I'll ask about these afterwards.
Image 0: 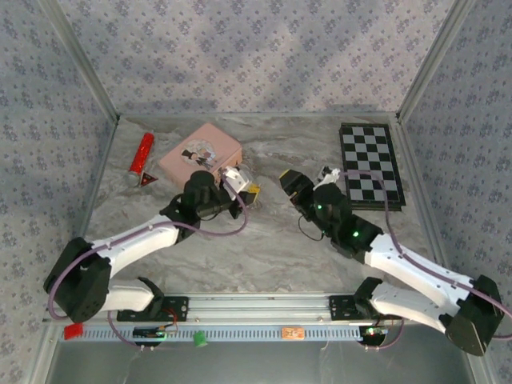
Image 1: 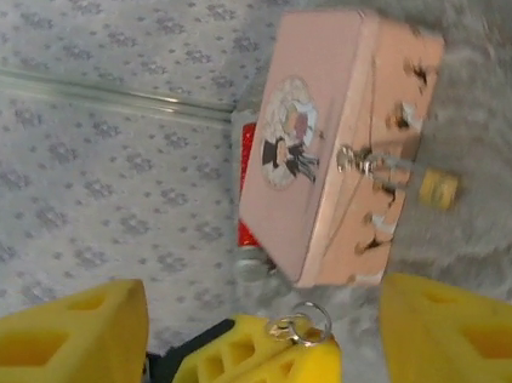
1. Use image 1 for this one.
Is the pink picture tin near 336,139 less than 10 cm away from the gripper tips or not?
No.
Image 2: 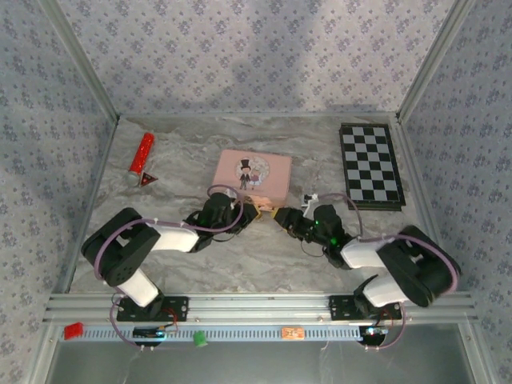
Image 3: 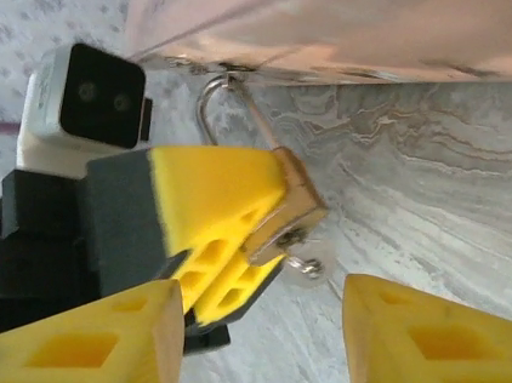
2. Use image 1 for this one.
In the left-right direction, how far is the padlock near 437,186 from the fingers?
Right: 13.8 cm.
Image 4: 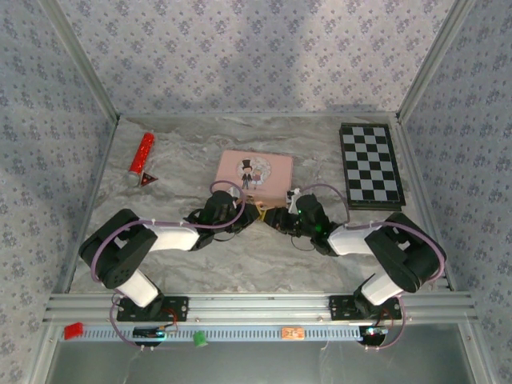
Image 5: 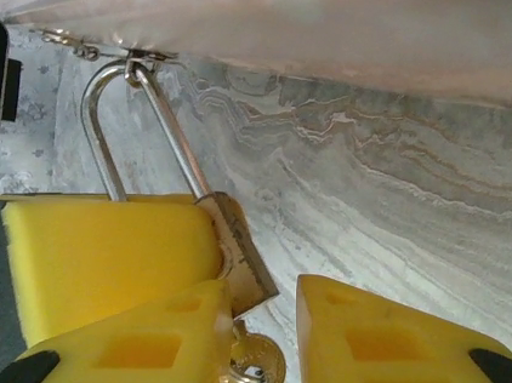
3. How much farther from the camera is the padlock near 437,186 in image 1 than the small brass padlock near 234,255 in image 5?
26.8 cm.
